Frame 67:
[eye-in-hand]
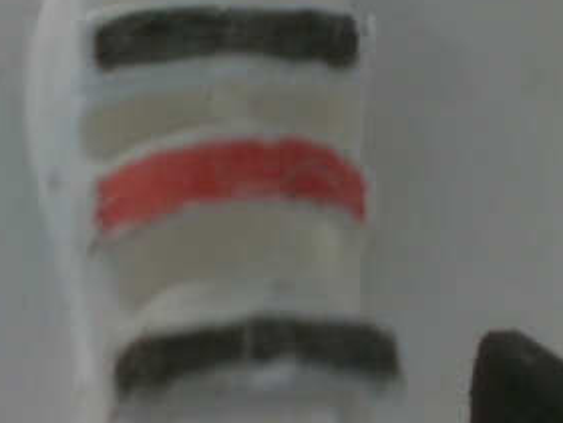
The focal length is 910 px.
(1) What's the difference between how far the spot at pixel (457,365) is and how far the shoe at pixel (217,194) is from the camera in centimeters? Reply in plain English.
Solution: 5.3 cm farther.
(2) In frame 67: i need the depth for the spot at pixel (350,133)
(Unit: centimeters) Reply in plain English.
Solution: Estimated at 15.6 cm.
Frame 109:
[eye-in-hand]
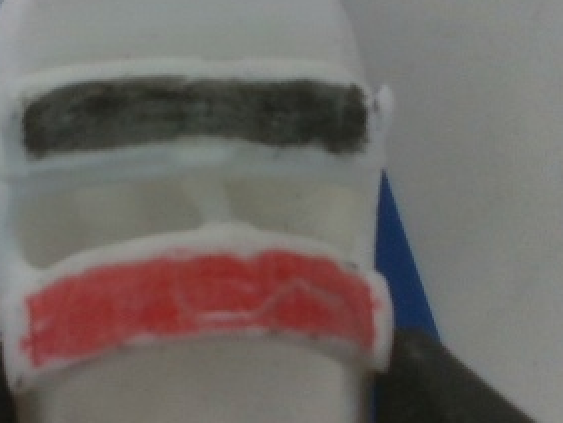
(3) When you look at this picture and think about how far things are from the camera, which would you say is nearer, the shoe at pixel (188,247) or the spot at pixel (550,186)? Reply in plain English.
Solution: Closer: the shoe at pixel (188,247)
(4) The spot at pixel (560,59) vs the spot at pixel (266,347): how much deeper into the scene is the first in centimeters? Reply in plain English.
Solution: Looks like 10.1 cm.
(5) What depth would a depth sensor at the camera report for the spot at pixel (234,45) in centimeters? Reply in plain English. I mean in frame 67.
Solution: Depth: 14.4 cm.
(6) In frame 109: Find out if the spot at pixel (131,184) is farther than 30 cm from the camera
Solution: no
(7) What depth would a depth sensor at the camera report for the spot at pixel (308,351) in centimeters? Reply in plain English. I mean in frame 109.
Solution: That's 10.5 cm.
